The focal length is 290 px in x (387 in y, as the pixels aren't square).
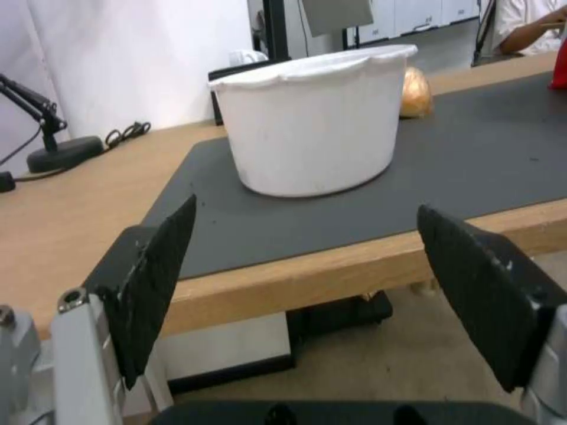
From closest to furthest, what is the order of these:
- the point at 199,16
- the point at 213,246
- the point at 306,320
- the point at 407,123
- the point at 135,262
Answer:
the point at 135,262 < the point at 213,246 < the point at 407,123 < the point at 199,16 < the point at 306,320

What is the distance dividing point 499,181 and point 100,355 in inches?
12.83

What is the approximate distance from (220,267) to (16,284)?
0.198 metres

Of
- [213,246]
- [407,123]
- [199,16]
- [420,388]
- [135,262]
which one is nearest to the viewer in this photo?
[135,262]

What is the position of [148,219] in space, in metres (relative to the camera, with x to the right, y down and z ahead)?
(-0.149, 0.006, 0.317)

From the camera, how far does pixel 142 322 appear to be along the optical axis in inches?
3.36

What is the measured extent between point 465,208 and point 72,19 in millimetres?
927

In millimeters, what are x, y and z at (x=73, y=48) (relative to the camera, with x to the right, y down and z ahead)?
(-551, -326, 749)

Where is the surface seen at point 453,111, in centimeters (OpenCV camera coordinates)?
(28.9, -12.9, 48.3)

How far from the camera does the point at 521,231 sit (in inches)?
8.69

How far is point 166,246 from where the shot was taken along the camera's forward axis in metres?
0.101

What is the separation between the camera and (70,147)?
2.070ft

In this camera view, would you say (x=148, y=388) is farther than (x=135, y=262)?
Yes

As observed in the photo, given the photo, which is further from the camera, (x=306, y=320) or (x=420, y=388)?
(x=306, y=320)

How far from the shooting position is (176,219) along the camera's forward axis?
0.365 feet

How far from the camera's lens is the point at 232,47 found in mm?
781

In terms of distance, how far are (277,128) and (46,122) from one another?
642mm

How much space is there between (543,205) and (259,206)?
0.818 ft

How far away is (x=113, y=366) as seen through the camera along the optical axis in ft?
0.246

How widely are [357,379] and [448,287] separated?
3.519 feet

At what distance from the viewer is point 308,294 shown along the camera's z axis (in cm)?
22.7

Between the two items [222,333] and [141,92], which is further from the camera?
[222,333]

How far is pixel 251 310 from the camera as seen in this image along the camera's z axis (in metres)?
0.228
